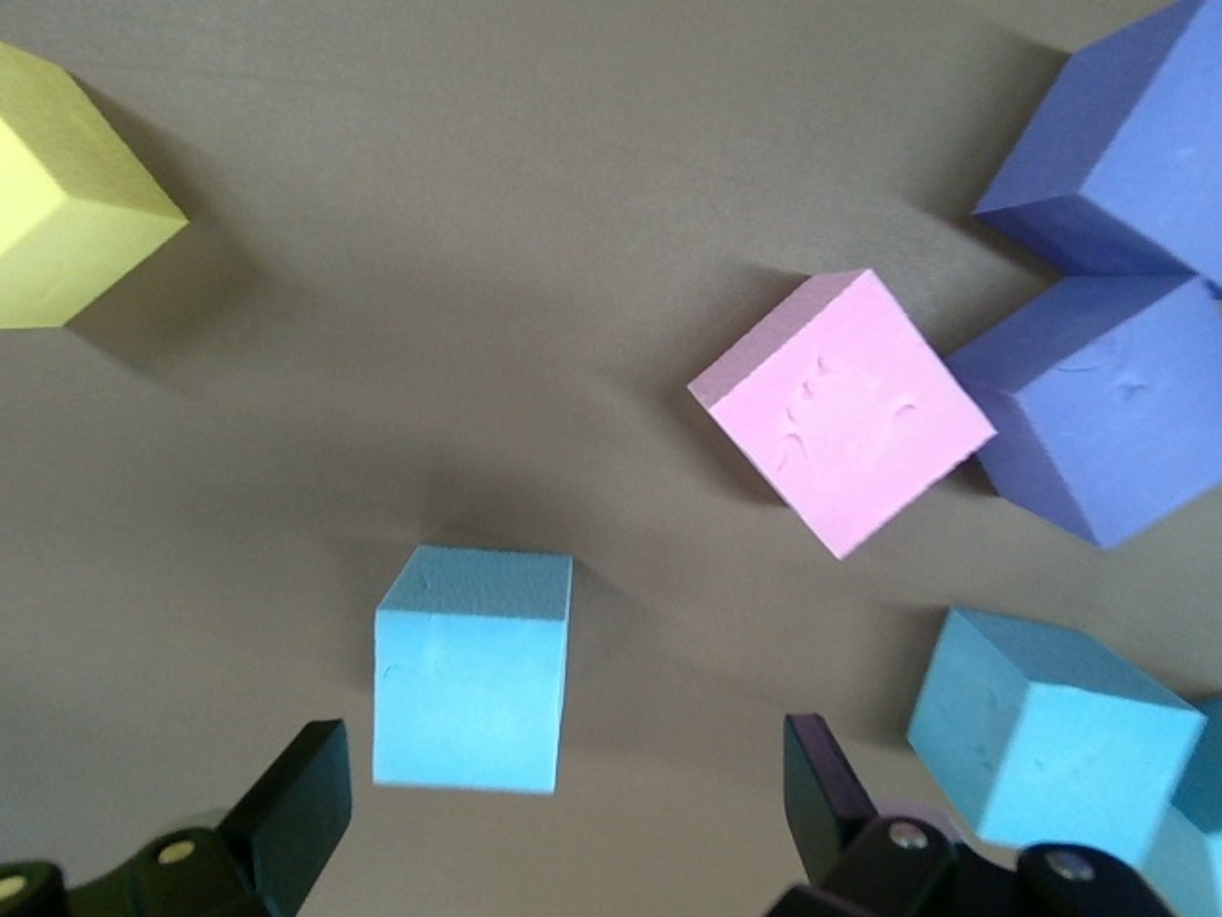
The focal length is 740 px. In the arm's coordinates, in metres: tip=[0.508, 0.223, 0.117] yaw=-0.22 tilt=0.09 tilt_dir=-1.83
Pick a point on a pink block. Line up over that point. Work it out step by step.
Pink block: pixel (833, 392)
Where the gripper would land: (584, 559)
Error right in the image ≈ 0.074 m
Error up in the image ≈ 0.068 m
Image right, in the arm's axes = (cos(yaw), sin(yaw)) = (cos(-0.22), sin(-0.22)) = (0.976, -0.218)
Image up, in the arm's axes = (-sin(yaw), cos(yaw)) = (0.218, 0.976)
Move = error right × image right + error up × image up = 0.074 × (0.976, -0.218) + 0.068 × (0.218, 0.976) = (0.087, 0.050) m
New position = tip + move = (0.508, 0.223) + (0.087, 0.050) = (0.595, 0.273) m
Length of the move = √(0.087² + 0.050²) = 0.100 m
Lined up to begin with (within 0.02 m)? 0.100 ≥ 0.02, so no
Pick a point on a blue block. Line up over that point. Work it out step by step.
Blue block: pixel (472, 621)
Where the gripper would land: (584, 559)
Error right in the image ≈ -0.033 m
Error up in the image ≈ -0.001 m
Image right, in the arm's axes = (cos(yaw), sin(yaw)) = (cos(-0.22), sin(-0.22)) = (0.976, -0.218)
Image up, in the arm's axes = (-sin(yaw), cos(yaw)) = (0.218, 0.976)
Move = error right × image right + error up × image up = -0.033 × (0.976, -0.218) + (-0.001) × (0.218, 0.976) = (-0.032, 0.006) m
New position = tip + move = (0.508, 0.223) + (-0.032, 0.006) = (0.476, 0.229) m
Length of the move = √((-0.032)² + 0.006²) = 0.033 m
Lined up to begin with (within 0.02 m)? 0.033 ≥ 0.02, so no
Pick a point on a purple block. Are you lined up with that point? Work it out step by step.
Purple block: pixel (1110, 186)
Where the gripper would land: (584, 559)
Error right in the image ≈ 0.149 m
Error up in the image ≈ 0.125 m
Image right, in the arm's axes = (cos(yaw), sin(yaw)) = (cos(-0.22), sin(-0.22)) = (0.976, -0.218)
Image up, in the arm's axes = (-sin(yaw), cos(yaw)) = (0.218, 0.976)
Move = error right × image right + error up × image up = 0.149 × (0.976, -0.218) + 0.125 × (0.218, 0.976) = (0.173, 0.090) m
New position = tip + move = (0.508, 0.223) + (0.173, 0.090) = (0.681, 0.313) m
Length of the move = √(0.173² + 0.090²) = 0.195 m
Lined up (within 0.02 m)? 0.195 ≥ 0.02, so no
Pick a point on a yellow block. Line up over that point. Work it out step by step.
Yellow block: pixel (86, 214)
Where the gripper would land: (584, 559)
Error right in the image ≈ -0.141 m
Error up in the image ≈ 0.121 m
Image right, in the arm's axes = (cos(yaw), sin(yaw)) = (cos(-0.22), sin(-0.22)) = (0.976, -0.218)
Image up, in the arm's axes = (-sin(yaw), cos(yaw)) = (0.218, 0.976)
Move = error right × image right + error up × image up = -0.141 × (0.976, -0.218) + 0.121 × (0.218, 0.976) = (-0.111, 0.149) m
New position = tip + move = (0.508, 0.223) + (-0.111, 0.149) = (0.397, 0.372) m
Length of the move = √((-0.111)² + 0.149²) = 0.186 m
Lined up to begin with (within 0.02 m)? 0.186 ≥ 0.02, so no
